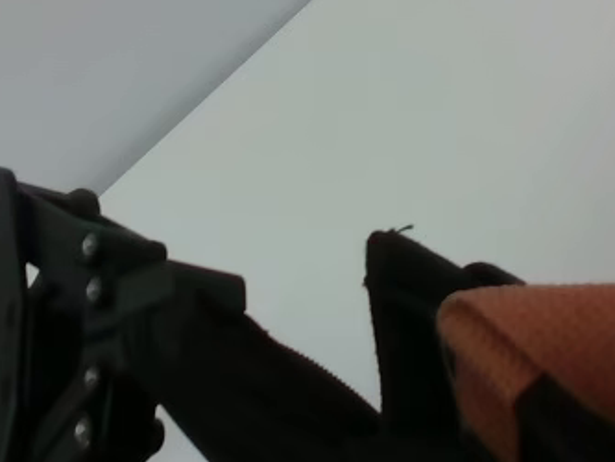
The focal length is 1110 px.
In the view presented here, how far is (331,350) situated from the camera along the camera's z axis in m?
0.545

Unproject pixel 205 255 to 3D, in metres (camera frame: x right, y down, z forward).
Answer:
(-0.059, 0.014, 0.647)

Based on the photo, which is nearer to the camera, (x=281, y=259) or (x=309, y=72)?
(x=281, y=259)

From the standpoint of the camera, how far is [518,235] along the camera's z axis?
0.528 meters

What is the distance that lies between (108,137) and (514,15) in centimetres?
28.5

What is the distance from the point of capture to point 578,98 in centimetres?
56.8

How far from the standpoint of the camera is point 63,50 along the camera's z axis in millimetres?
718

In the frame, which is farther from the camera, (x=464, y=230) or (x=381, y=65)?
(x=381, y=65)

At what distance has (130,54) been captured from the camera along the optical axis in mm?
745

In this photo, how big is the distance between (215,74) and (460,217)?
292 millimetres

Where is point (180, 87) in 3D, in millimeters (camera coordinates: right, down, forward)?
(-89, -100, 776)

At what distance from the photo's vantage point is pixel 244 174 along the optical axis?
0.681 m

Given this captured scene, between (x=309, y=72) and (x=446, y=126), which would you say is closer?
(x=446, y=126)

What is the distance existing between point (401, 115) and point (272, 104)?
0.112 meters

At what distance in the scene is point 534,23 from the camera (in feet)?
2.071

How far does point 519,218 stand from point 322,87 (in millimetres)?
208

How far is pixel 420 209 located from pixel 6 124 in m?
0.292

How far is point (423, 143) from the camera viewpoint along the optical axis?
2.004ft

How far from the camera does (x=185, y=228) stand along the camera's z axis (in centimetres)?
67.6

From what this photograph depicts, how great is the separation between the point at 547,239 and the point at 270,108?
25.6 centimetres

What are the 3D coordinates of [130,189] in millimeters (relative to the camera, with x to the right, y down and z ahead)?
(-118, -28, 738)
